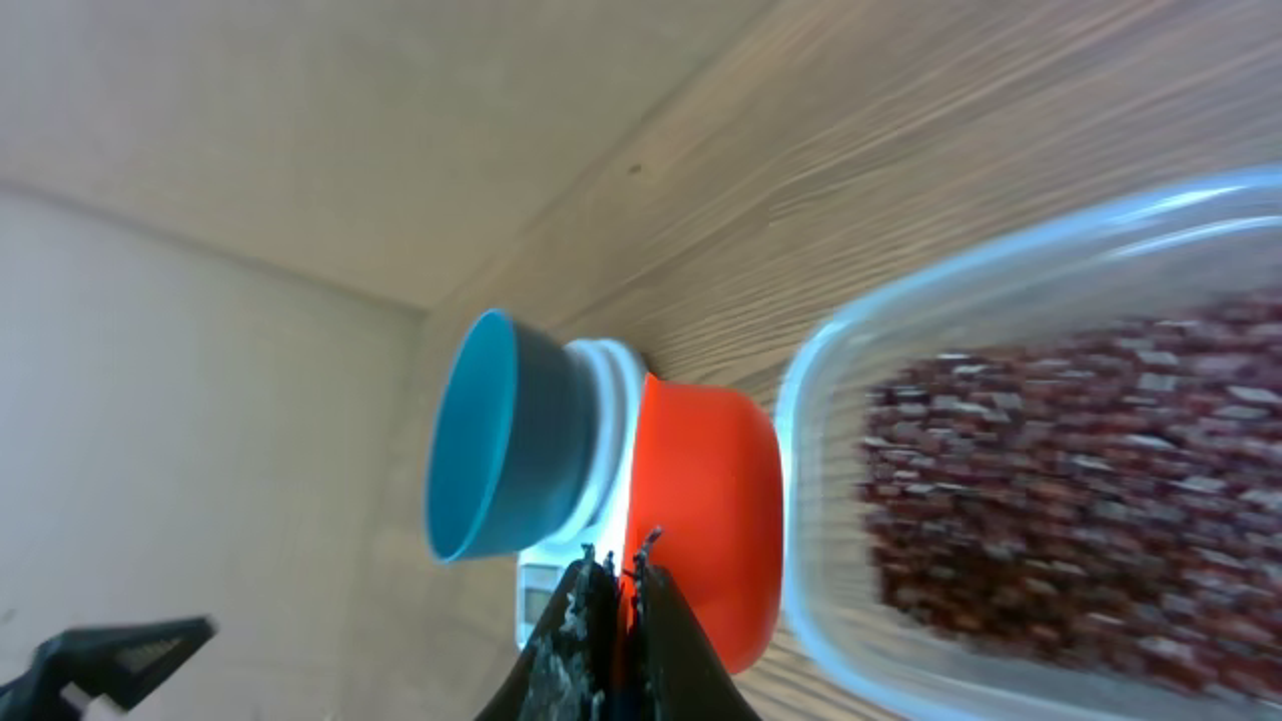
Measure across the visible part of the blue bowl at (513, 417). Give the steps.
Actual span: about 13.9 cm
Edges: (489, 556), (534, 330)
Span in the image = sqrt((534 - 489)^2 + (556 - 330)^2) = 230 px
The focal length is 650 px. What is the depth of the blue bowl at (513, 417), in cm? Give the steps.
Distance = focal length * actual span / span in the image = 650 * 13.9 / 230 = 39.3 cm
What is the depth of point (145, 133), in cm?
70.6
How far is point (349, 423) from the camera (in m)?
1.132
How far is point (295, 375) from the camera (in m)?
1.093
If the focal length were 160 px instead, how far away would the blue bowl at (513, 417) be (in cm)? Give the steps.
Distance = focal length * actual span / span in the image = 160 * 13.9 / 230 = 9.7 cm
